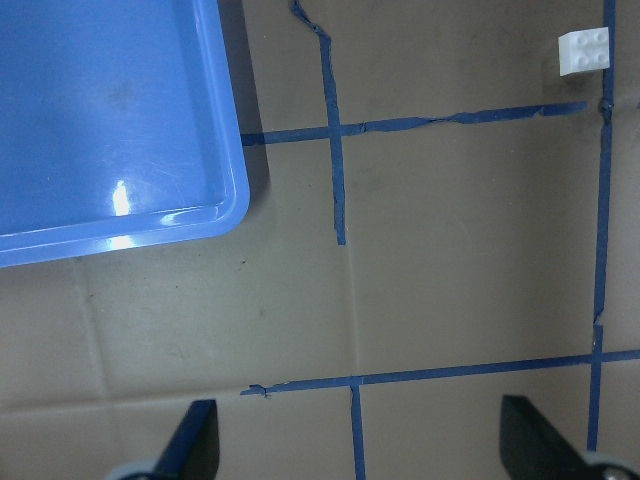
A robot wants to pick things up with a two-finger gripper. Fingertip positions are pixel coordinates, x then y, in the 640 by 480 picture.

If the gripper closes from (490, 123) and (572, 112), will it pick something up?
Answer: No

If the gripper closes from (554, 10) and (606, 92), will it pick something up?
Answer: Yes

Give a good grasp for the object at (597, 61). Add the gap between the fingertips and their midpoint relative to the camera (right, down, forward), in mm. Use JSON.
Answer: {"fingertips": [[547, 57], [611, 48]], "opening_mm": 54, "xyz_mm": [211, -153, 383]}

